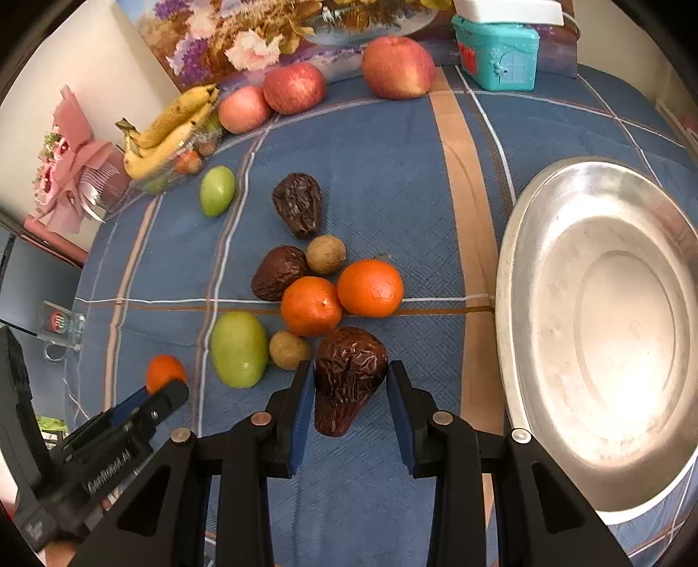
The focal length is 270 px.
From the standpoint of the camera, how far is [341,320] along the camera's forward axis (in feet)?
0.543

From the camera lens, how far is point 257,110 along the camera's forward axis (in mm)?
263

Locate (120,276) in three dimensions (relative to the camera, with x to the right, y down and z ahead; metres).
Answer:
(-0.360, -0.037, 0.308)

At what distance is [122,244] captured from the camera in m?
0.344

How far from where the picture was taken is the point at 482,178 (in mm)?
157

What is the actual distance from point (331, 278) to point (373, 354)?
7.6cm

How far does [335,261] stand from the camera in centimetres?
16.6

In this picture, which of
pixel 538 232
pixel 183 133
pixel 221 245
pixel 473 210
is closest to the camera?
pixel 538 232

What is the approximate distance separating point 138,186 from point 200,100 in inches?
7.09

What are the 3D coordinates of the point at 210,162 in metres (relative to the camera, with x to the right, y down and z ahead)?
(-0.189, -0.190, 0.298)

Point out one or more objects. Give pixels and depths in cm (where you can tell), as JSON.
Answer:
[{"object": "teal box", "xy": [497, 57]}, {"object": "silver plate", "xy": [524, 227], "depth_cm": 11.6}, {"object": "wrinkled dark brown fruit", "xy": [346, 377], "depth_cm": 11.1}, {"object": "green fruit", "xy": [239, 349], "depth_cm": 15.1}]

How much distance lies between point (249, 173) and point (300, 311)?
189 millimetres

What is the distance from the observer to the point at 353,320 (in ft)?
0.538

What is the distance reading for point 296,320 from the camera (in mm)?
148

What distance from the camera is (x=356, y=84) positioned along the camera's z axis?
0.834 ft

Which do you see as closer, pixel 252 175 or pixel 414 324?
pixel 414 324

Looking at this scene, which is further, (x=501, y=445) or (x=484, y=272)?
(x=484, y=272)

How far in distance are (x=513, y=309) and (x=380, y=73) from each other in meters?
0.240
